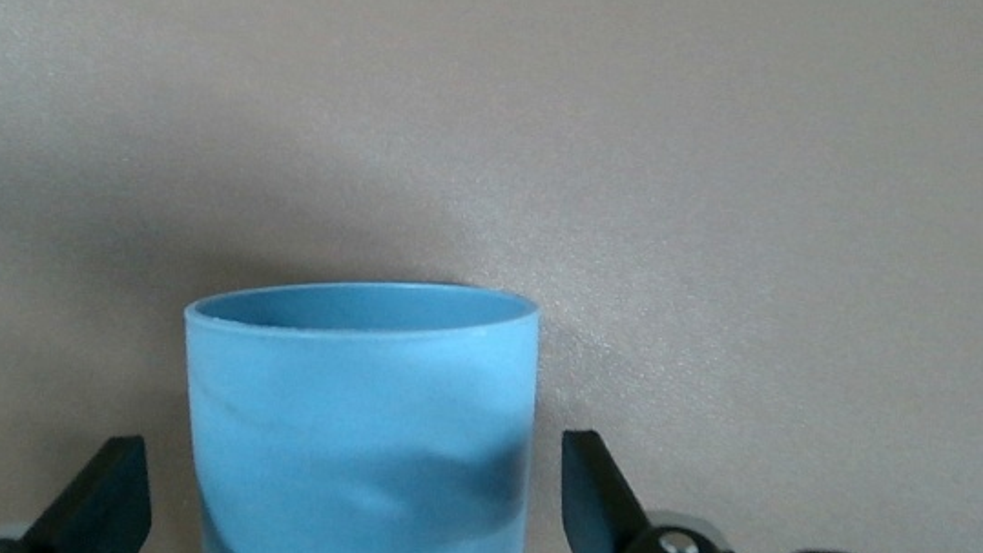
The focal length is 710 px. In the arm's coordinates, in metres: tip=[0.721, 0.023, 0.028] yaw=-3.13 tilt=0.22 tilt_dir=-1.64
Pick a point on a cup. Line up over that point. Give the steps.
Cup: at (360, 411)
Where the gripper would land: (357, 457)
Error right in the image ≈ 0.002 m
Error up in the image ≈ 0.017 m
Image right, in the arm's axes = (cos(yaw), sin(yaw)) = (cos(-3.13), sin(-3.13)) = (-1.000, -0.012)
Image up, in the arm's axes = (-sin(yaw), cos(yaw)) = (0.012, -1.000)
Move = error right · image right + error up · image up = 0.002 · (-1.000, -0.012) + 0.017 · (0.012, -1.000) = (-0.002, -0.017) m
Target = tip + move = (0.721, 0.023) + (-0.002, -0.017) = (0.719, 0.006) m
Distance to move = √((-0.002)² + (-0.017)²) = 0.017 m
Lined up before moving (within 0.02 m)? 0.017 < 0.02, so yes
